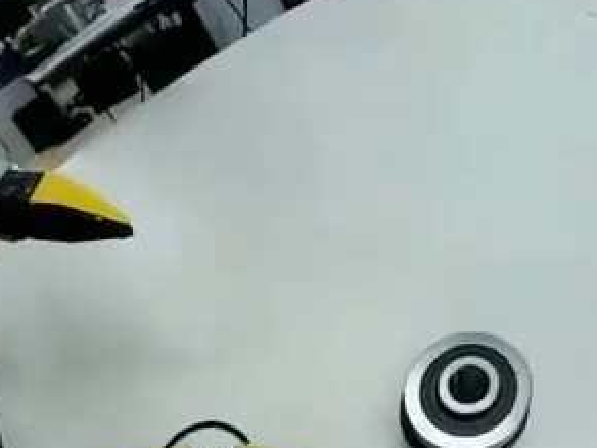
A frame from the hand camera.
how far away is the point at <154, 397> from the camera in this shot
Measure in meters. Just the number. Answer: 0.171
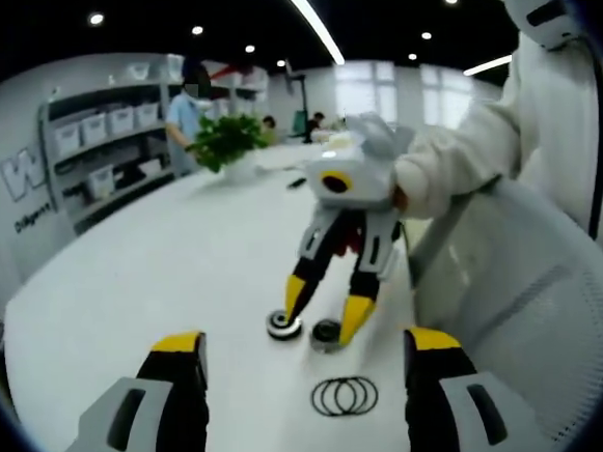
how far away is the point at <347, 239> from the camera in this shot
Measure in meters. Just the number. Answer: 0.243
